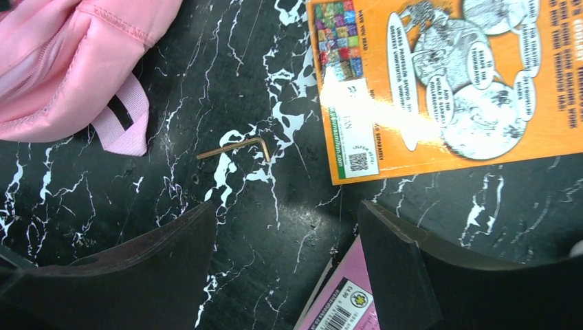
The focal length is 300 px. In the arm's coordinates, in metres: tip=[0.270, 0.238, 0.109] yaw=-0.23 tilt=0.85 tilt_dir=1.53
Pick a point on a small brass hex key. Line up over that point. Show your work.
Small brass hex key: pixel (234, 147)
Where the gripper would land: (312, 186)
Gap right in the picture ≈ -0.064 m
Gap up in the picture ≈ 0.032 m
Picture right, in the arm's axes = (cos(yaw), sin(yaw)) = (cos(-0.23), sin(-0.23)) = (0.974, -0.228)
Picture up, in the arm's axes = (-sin(yaw), cos(yaw)) = (0.228, 0.974)
Move = gap right × picture right + gap up × picture up = -0.064 × (0.974, -0.228) + 0.032 × (0.228, 0.974) = (-0.055, 0.046) m
Target = tip + move = (0.270, 0.238) + (-0.055, 0.046) = (0.215, 0.284) m
Distance to move = √((-0.055)² + 0.046²) = 0.072 m
Already lined up (within 0.02 m)? 0.072 ≥ 0.02, so no
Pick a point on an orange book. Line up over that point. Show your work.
Orange book: pixel (447, 89)
Where the gripper would land: (312, 186)
Gap right in the picture ≈ 0.093 m
Gap up in the picture ≈ 0.068 m
Picture right, in the arm's axes = (cos(yaw), sin(yaw)) = (cos(-0.23), sin(-0.23)) = (0.974, -0.228)
Picture up, in the arm's axes = (-sin(yaw), cos(yaw)) = (0.228, 0.974)
Move = gap right × picture right + gap up × picture up = 0.093 × (0.974, -0.228) + 0.068 × (0.228, 0.974) = (0.106, 0.045) m
Target = tip + move = (0.270, 0.238) + (0.106, 0.045) = (0.376, 0.283) m
Distance to move = √(0.106² + 0.045²) = 0.115 m
Already lined up (within 0.02 m)? 0.115 ≥ 0.02, so no
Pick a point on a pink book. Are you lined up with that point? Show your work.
Pink book: pixel (344, 302)
Where the gripper would land: (312, 186)
Gap right in the picture ≈ 0.027 m
Gap up in the picture ≈ -0.071 m
Picture right, in the arm's axes = (cos(yaw), sin(yaw)) = (cos(-0.23), sin(-0.23)) = (0.974, -0.228)
Picture up, in the arm's axes = (-sin(yaw), cos(yaw)) = (0.228, 0.974)
Move = gap right × picture right + gap up × picture up = 0.027 × (0.974, -0.228) + (-0.071) × (0.228, 0.974) = (0.010, -0.075) m
Target = tip + move = (0.270, 0.238) + (0.010, -0.075) = (0.280, 0.163) m
Distance to move = √(0.010² + (-0.075)²) = 0.076 m
Lined up (within 0.02 m)? 0.076 ≥ 0.02, so no
